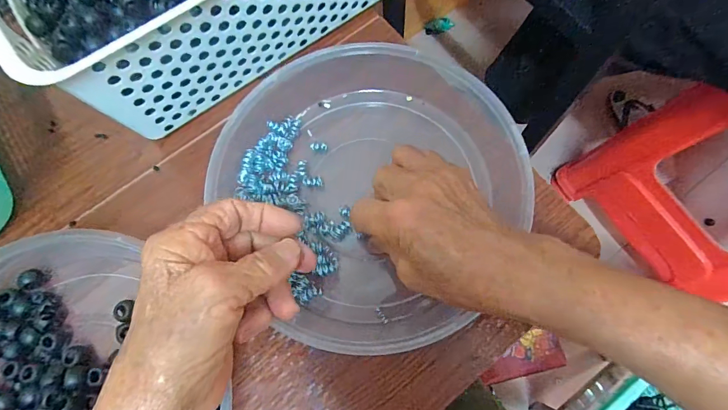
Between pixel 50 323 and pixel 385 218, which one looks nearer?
pixel 385 218

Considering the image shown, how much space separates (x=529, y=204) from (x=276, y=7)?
23.3 cm

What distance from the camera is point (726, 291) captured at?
62.0 centimetres

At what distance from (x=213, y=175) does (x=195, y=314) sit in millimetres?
137

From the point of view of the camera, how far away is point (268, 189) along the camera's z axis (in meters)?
0.313

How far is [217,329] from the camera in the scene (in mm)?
179

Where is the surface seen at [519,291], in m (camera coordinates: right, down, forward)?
(0.080, 0.044, 0.200)

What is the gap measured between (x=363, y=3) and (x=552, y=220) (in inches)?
9.96

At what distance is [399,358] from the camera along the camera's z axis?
283 millimetres

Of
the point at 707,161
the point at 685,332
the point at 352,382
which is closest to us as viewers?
the point at 685,332

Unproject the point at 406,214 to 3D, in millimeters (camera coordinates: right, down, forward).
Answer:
(23, 5, 210)

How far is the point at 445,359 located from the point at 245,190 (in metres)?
0.194

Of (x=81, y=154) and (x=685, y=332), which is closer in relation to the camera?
(x=685, y=332)

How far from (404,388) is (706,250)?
63.3 cm

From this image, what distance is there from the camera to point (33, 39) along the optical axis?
0.958ft

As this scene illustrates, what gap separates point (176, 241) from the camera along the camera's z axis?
194 millimetres

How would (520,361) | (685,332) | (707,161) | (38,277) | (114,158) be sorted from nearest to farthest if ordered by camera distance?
(685,332) < (38,277) < (114,158) < (520,361) < (707,161)

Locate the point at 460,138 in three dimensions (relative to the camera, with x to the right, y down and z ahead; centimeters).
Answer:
(8.1, -5.6, 32.6)

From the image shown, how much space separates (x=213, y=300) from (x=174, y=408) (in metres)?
0.045

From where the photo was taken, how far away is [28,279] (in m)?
0.304

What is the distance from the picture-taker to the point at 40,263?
307 mm

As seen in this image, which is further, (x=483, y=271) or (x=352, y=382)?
(x=352, y=382)

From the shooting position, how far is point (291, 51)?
0.350m
